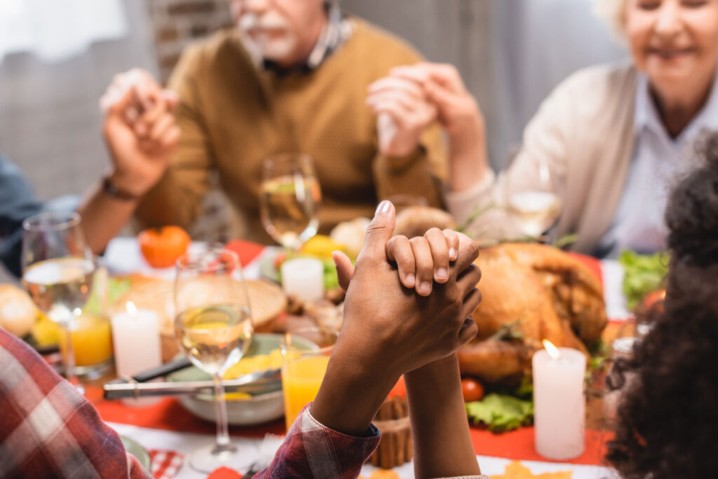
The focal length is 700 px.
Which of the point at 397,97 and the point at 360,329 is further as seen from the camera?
the point at 397,97

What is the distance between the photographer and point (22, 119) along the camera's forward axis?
2.62 meters

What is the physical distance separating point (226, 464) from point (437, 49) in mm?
3137

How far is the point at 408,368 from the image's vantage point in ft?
2.05

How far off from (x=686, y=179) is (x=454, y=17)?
10.2ft

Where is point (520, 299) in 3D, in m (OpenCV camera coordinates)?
(0.23, 0.09, 1.00)

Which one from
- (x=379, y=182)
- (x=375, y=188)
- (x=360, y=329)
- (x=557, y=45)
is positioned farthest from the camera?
(x=557, y=45)

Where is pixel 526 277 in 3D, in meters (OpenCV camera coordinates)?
(0.25, 0.06, 1.02)

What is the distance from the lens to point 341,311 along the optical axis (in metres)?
1.04

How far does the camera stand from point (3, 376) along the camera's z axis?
55cm

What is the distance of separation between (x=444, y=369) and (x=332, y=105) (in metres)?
1.64

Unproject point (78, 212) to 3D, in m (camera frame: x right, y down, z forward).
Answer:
(-0.68, -0.07, 1.69)

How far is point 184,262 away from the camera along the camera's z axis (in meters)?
0.91

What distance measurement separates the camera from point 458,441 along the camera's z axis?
0.73 metres

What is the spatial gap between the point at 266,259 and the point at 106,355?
1.64 ft

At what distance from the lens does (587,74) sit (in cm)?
207

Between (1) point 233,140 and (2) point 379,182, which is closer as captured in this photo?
(2) point 379,182

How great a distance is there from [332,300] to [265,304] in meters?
0.12

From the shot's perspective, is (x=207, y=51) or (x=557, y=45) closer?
(x=207, y=51)

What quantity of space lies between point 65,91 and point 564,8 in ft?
7.22

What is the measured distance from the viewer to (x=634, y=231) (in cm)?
187

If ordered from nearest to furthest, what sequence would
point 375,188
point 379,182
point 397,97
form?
1. point 397,97
2. point 379,182
3. point 375,188

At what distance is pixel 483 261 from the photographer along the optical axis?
104 cm
